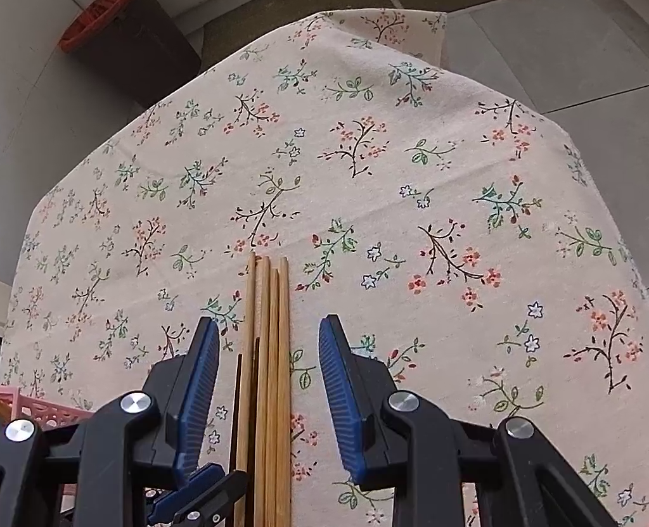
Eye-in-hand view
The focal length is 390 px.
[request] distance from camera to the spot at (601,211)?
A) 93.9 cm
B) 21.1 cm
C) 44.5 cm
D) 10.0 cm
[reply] B
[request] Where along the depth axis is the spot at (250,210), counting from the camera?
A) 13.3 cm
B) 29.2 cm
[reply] B
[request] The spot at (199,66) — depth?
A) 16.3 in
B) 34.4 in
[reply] B
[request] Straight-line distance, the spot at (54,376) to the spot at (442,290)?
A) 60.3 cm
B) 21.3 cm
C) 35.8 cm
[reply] C
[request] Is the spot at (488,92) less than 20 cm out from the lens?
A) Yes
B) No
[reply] B
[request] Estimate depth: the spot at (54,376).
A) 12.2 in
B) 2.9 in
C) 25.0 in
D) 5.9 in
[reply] A
